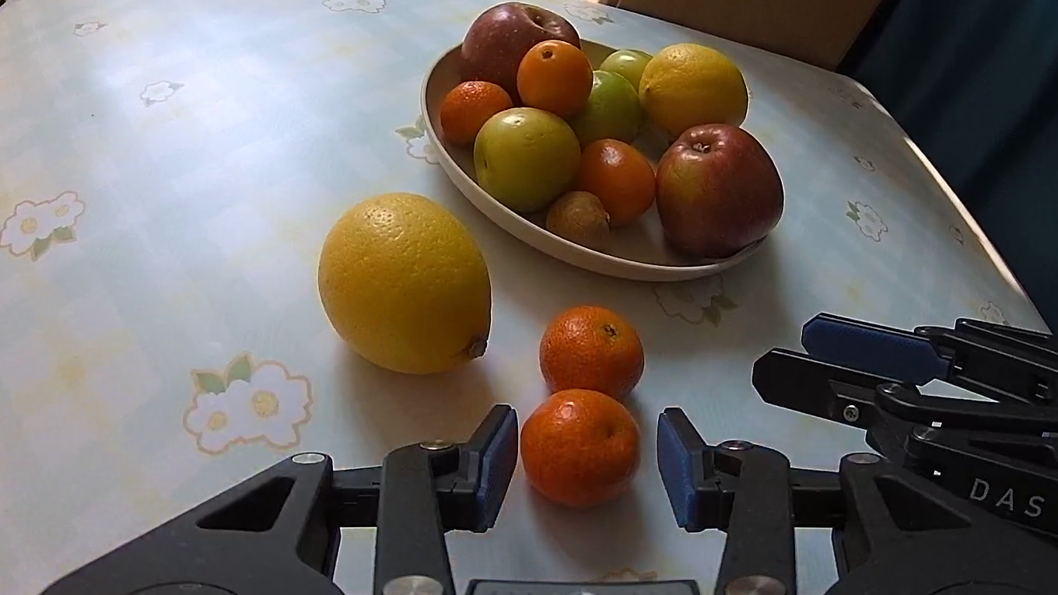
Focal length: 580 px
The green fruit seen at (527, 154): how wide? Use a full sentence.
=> Side to side, the width of the green fruit seen at (527, 154) is about 4.5cm.
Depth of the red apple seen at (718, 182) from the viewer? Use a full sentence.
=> From where the picture was taken, the red apple seen at (718, 182) is about 25.1cm away.
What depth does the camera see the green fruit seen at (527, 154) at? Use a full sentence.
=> The green fruit seen at (527, 154) sits 23.8cm from the camera.
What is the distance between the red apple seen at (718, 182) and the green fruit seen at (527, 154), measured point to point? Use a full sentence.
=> The Euclidean distance from the red apple seen at (718, 182) to the green fruit seen at (527, 154) measures 8.4cm.
